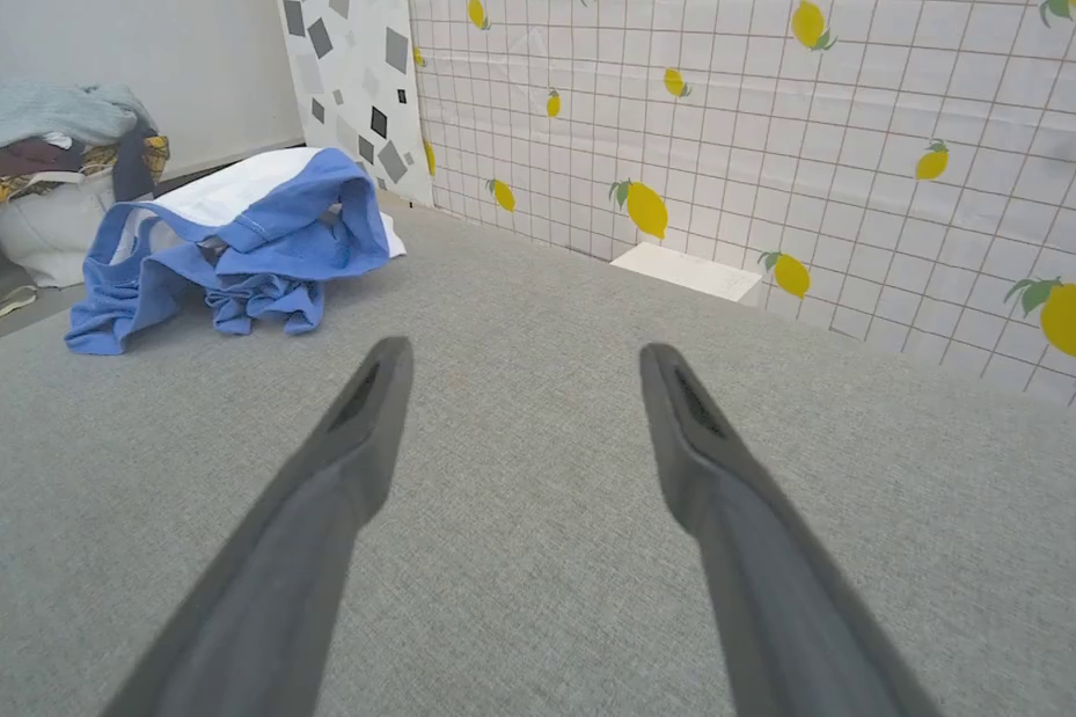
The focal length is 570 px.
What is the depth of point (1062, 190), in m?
0.62
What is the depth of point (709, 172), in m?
0.90
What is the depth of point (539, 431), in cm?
30.3
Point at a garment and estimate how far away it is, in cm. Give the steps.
Position in the image: (240, 234)
Endpoints: (84, 265), (387, 230)
Span in the image = √((387 − 84)² + (265 − 230)²) = 305 px
Physical span ≈ 23.2 cm
Depth = focal length × physical span / span in the image = 570 × 23.2 / 305 = 43.4 cm
